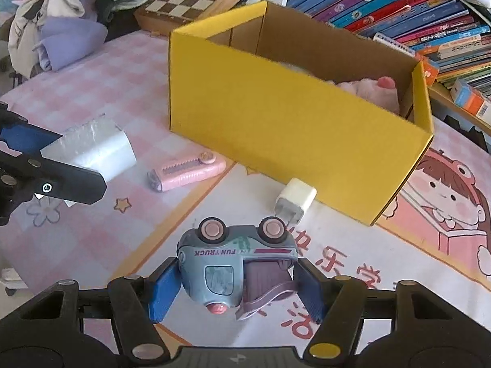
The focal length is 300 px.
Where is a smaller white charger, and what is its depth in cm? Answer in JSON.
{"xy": [296, 198], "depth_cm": 25.4}
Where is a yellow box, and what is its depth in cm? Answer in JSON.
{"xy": [282, 121], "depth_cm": 24.8}
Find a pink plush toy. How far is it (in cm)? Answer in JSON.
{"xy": [381, 92], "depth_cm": 31.2}
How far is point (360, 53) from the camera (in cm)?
35.3
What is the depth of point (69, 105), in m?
0.34
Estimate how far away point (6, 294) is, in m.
0.76
